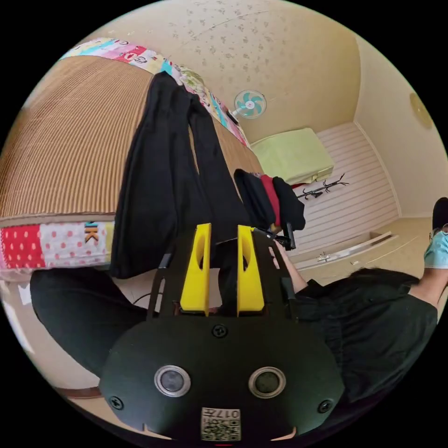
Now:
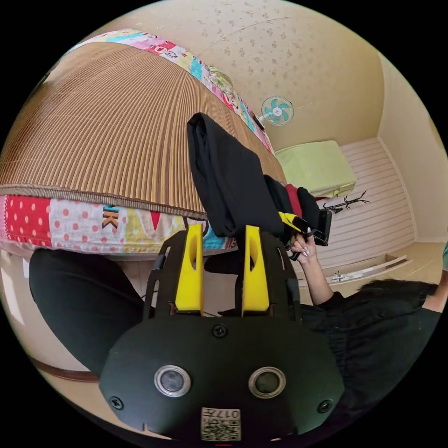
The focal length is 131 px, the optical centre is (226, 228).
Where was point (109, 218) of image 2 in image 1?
[91, 233]
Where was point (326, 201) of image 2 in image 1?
[306, 187]
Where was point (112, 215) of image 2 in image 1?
[93, 230]
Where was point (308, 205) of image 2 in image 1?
[284, 195]
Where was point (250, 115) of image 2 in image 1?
[223, 110]
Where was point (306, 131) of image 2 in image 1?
[281, 121]
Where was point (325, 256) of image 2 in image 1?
[309, 239]
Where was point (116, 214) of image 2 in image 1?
[96, 229]
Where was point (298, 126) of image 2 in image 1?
[272, 117]
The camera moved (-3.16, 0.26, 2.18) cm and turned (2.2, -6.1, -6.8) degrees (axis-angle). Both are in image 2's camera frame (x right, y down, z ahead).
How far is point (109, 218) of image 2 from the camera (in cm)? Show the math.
Match in image 1: (91, 233)
Lens distortion: too large to triangulate
Estimated depth ≈ 13.9 cm
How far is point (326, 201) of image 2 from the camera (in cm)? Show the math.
Match in image 1: (306, 187)
Lens distortion: too large to triangulate
Estimated depth ≈ 173.7 cm
